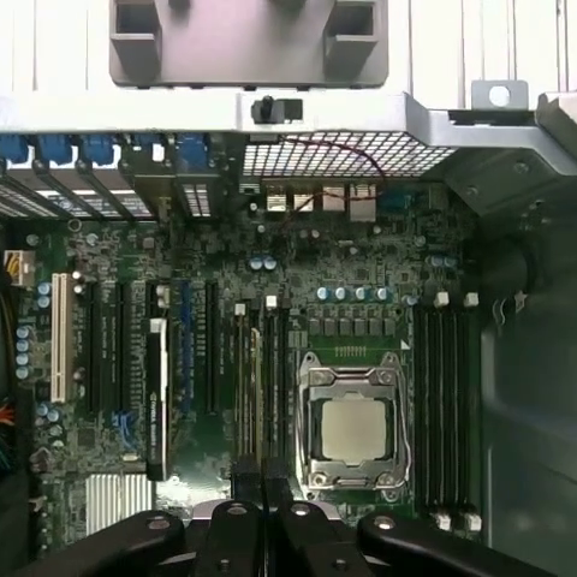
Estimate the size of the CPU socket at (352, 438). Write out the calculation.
True size ≈ 8.2 cm
Opposite edges: (351, 367), (353, 489)
Size in the image = √((353 - 351)² + (489 - 367)²) = 122 px
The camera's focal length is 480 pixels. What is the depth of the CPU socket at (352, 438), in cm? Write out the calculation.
Depth = focal length × true size / size in the image = 480 × 8.2 / 122 = 32.3 cm
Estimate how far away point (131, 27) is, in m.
0.330
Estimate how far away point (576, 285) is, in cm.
23.7
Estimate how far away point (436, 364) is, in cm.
32.7
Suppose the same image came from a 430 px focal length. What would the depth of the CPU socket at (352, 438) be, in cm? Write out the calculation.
Depth = focal length × true size / size in the image = 430 × 8.2 / 122 = 28.9 cm
